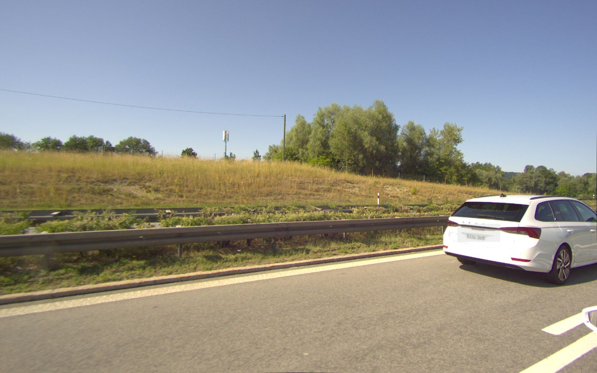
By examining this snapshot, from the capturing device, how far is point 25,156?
23.0m

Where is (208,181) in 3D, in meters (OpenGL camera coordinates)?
(-7.76, 0.58, -25.79)

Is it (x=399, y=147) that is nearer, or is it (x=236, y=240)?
(x=236, y=240)

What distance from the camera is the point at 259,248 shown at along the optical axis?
6768mm

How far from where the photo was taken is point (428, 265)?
3.68 meters

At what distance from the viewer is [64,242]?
4700 mm

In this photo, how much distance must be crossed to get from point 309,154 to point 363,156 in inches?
348

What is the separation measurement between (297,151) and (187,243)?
5343cm

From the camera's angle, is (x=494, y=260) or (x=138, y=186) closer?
(x=494, y=260)

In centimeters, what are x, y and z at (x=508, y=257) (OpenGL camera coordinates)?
(292, -93, -430)

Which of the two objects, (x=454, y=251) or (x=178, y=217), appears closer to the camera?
(x=454, y=251)

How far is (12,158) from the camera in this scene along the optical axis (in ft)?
69.3

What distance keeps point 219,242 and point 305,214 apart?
6.87ft

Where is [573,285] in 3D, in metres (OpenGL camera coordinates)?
(4.48, -1.52, -5.03)

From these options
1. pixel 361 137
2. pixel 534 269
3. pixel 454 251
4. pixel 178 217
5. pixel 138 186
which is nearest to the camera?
pixel 454 251

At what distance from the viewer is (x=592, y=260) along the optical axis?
6.94 m

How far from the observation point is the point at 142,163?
84.8ft

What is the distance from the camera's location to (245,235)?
612 cm

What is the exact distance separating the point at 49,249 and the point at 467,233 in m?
5.95

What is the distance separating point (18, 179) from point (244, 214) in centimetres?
2158

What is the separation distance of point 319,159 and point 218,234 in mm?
44661

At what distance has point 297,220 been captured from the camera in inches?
265

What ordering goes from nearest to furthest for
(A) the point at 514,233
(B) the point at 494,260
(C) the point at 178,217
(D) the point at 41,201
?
(B) the point at 494,260
(A) the point at 514,233
(C) the point at 178,217
(D) the point at 41,201
